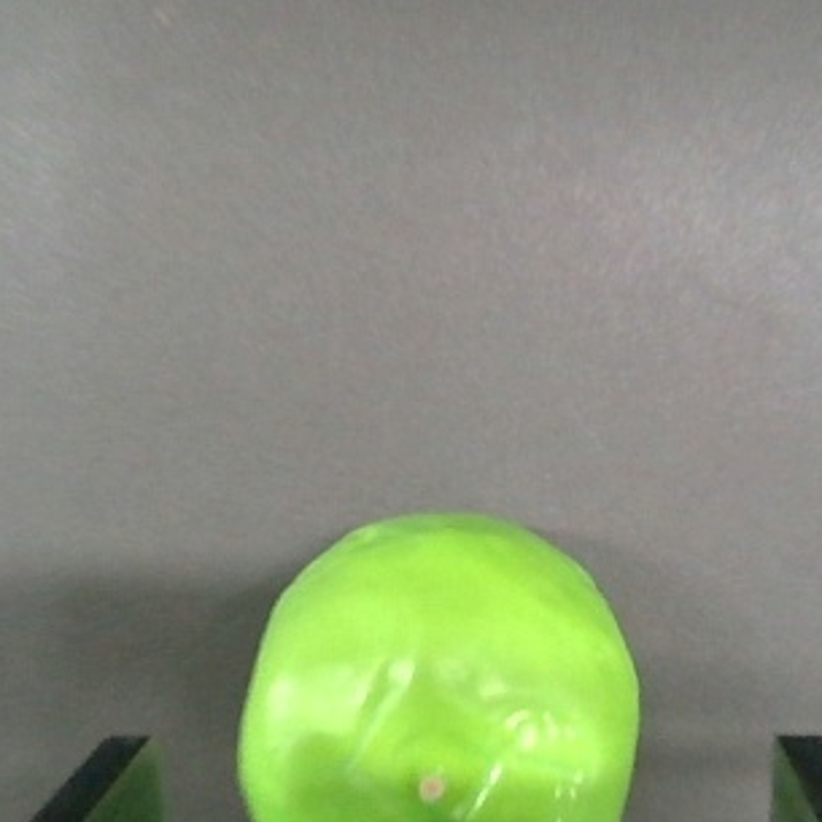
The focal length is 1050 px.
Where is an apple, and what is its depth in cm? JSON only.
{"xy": [437, 726], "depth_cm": 16.2}
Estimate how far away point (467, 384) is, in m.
0.235
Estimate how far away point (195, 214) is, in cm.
23.3
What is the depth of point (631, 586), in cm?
23.6
